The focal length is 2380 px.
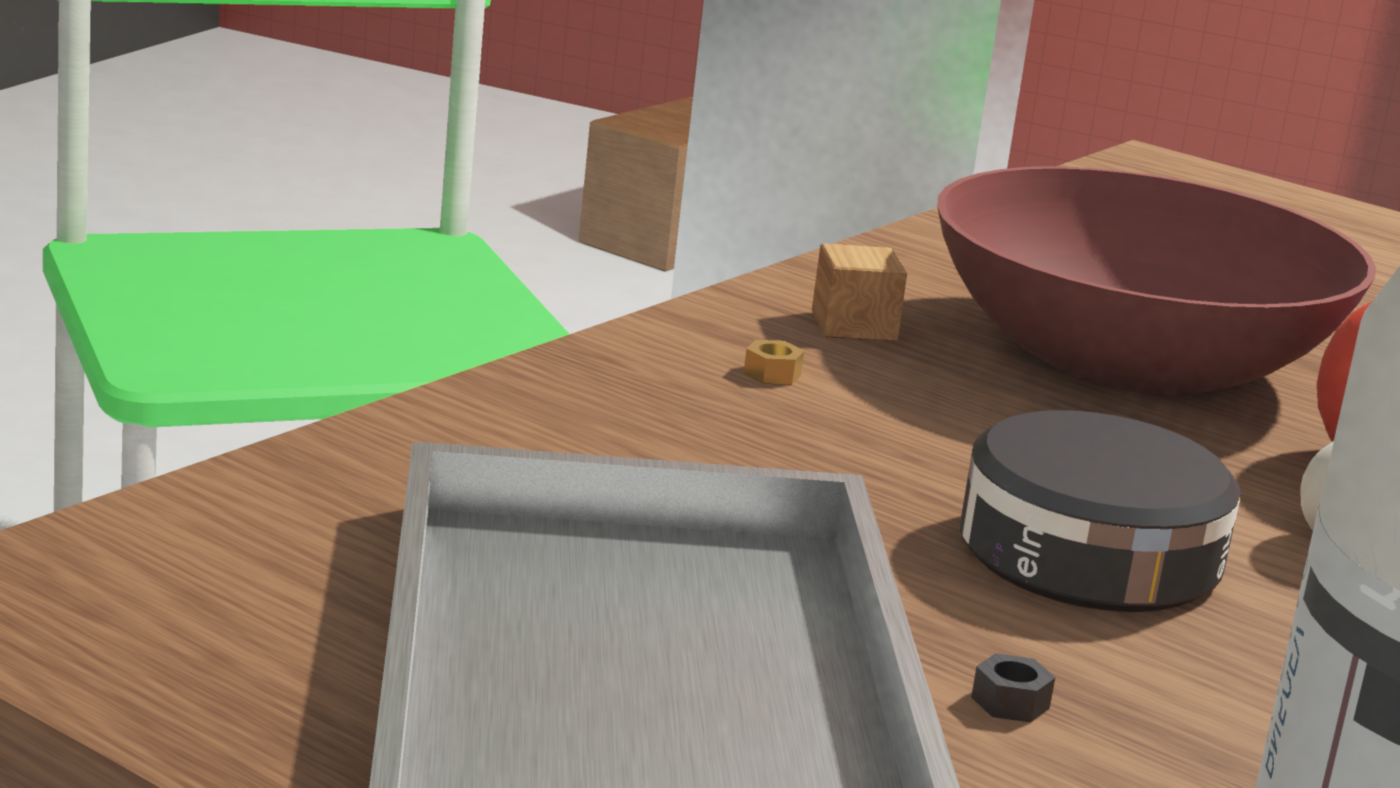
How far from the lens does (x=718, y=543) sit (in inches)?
29.00

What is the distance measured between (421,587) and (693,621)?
0.260 ft

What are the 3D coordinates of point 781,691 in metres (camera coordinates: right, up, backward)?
(0.022, -0.082, -0.652)

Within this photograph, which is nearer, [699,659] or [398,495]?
[699,659]

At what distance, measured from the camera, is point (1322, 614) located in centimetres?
41.9

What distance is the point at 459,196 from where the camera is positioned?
2.394m

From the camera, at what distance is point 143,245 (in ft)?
7.478

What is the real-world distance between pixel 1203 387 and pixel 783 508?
22.6cm

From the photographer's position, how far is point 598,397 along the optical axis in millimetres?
847

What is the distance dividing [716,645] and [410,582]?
90 mm

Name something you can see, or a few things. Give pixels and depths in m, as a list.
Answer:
- bowl (1150, 258): 1.000 m
- nut (1013, 687): 0.654 m

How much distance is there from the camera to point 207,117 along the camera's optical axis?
435.6 cm

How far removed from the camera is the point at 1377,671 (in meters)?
0.406

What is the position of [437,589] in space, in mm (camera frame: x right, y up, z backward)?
(-76, -56, -686)

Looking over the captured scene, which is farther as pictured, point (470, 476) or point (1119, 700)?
point (470, 476)

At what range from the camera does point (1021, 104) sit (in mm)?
4365

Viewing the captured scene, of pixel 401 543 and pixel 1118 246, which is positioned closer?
pixel 401 543

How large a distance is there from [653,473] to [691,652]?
0.085 meters
